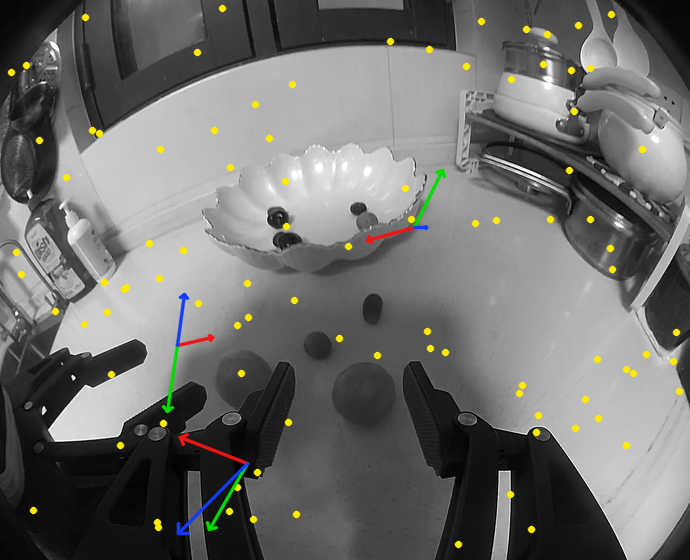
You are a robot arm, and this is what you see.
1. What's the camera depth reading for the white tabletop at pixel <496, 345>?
213 mm
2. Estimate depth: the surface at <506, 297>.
246 mm
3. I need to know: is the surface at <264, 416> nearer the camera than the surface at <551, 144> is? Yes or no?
yes
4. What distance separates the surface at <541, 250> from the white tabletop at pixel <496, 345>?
182 mm
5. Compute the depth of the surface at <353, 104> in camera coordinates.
369 mm
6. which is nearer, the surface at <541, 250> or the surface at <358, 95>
the surface at <541, 250>
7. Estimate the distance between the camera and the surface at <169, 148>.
328 mm
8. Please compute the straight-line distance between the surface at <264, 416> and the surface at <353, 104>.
470 mm
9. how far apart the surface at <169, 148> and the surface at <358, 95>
339 mm
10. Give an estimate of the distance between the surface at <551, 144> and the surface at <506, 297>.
231 mm
